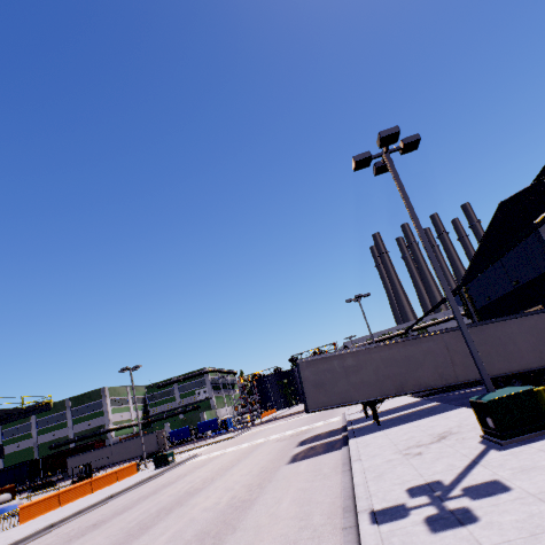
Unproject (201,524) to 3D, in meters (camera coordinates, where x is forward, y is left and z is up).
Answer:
(10.66, 2.12, -7.59)

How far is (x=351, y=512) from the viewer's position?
786 cm

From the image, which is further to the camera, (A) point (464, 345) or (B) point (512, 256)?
(B) point (512, 256)

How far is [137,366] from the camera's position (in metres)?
37.7

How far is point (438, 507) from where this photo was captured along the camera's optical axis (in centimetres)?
627

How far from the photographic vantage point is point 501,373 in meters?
17.8

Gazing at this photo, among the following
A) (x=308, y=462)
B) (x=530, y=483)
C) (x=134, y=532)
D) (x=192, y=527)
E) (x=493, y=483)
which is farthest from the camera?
(x=308, y=462)

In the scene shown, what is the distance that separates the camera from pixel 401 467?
31.2 feet

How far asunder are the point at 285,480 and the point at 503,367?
12.2m

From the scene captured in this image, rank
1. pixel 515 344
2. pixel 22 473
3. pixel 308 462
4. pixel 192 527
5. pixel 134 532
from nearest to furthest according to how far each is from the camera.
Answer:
1. pixel 192 527
2. pixel 134 532
3. pixel 308 462
4. pixel 515 344
5. pixel 22 473

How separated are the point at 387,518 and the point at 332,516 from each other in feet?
6.98

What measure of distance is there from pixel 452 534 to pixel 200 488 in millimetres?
14785

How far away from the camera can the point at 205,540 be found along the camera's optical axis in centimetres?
905

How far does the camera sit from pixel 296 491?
11264mm

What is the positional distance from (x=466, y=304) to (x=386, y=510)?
31.0m

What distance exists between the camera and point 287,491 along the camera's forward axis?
1160 centimetres

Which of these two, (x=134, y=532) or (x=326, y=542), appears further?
(x=134, y=532)

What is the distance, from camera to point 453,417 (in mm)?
14534

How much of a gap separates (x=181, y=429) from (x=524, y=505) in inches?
2782

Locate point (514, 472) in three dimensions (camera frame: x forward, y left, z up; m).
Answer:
(6.89, -4.67, -3.86)

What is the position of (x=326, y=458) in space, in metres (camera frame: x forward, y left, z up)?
(15.23, -2.30, -7.94)

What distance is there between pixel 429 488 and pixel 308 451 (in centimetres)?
1221

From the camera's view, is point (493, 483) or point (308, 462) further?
point (308, 462)
